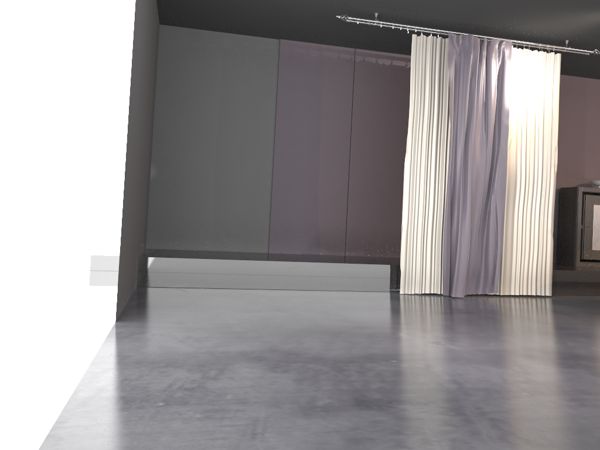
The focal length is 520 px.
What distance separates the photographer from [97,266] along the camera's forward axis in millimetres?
5083

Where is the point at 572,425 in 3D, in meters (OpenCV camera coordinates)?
(1.11, 0.92, 2.12)

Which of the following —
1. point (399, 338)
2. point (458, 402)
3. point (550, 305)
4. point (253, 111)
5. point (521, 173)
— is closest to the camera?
point (458, 402)

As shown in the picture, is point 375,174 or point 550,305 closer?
point 550,305

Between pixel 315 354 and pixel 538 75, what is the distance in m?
4.67

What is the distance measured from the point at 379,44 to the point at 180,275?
3.75 metres

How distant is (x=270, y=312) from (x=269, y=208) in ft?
8.05

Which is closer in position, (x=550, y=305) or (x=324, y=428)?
(x=324, y=428)

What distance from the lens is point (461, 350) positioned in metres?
3.27

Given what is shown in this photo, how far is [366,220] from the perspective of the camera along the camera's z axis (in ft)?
22.2

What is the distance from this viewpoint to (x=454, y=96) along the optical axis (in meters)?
5.67

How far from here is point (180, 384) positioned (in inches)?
93.5

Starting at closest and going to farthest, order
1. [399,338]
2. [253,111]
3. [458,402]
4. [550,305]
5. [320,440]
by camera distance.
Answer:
[320,440] < [458,402] < [399,338] < [550,305] < [253,111]

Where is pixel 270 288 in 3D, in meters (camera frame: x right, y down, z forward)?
(-0.31, 0.94, 5.45)

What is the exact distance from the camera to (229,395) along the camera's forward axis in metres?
2.26

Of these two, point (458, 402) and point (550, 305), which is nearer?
point (458, 402)

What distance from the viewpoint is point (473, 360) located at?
306 centimetres

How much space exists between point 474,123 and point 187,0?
3.36 m

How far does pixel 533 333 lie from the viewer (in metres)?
3.93

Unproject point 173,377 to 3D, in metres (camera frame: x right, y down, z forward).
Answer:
(-0.60, 0.85, 2.47)

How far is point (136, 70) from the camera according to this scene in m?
3.94

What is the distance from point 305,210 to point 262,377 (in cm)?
413

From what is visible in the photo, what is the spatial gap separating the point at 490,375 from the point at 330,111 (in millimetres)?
4472
